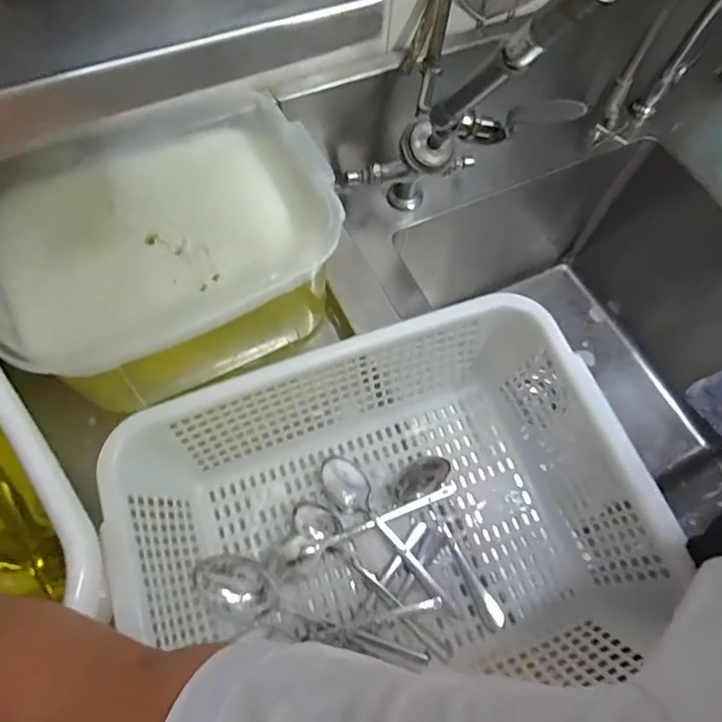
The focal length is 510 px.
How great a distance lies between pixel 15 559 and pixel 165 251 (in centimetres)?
32.3

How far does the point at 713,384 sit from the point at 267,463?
56.0 cm

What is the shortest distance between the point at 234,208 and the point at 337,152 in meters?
0.255

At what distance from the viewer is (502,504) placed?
54.6 cm

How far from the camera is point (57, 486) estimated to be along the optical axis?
1.268ft

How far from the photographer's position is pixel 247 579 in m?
0.501

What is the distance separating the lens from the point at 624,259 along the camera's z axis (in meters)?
1.043

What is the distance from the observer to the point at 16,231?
0.474 metres

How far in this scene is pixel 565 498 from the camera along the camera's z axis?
1.741 feet

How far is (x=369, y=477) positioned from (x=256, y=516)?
0.127 meters

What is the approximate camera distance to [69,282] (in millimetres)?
491

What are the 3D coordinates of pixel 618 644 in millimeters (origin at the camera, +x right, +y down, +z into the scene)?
(219, 241, 437)

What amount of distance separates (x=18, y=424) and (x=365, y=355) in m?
0.292

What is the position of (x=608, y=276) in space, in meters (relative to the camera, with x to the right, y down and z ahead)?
(0.522, -0.178, 1.084)

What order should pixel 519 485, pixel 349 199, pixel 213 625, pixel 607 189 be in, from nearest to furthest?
pixel 213 625 < pixel 519 485 < pixel 349 199 < pixel 607 189

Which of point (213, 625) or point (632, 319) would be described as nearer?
point (213, 625)

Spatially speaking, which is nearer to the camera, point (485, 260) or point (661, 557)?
point (661, 557)

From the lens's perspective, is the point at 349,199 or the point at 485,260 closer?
the point at 349,199

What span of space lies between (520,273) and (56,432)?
0.911m

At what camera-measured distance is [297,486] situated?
0.553m

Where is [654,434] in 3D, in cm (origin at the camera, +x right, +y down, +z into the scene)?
(59.2, 14.8, 103.6)

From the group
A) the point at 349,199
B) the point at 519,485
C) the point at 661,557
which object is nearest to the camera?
the point at 661,557

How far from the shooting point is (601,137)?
810mm
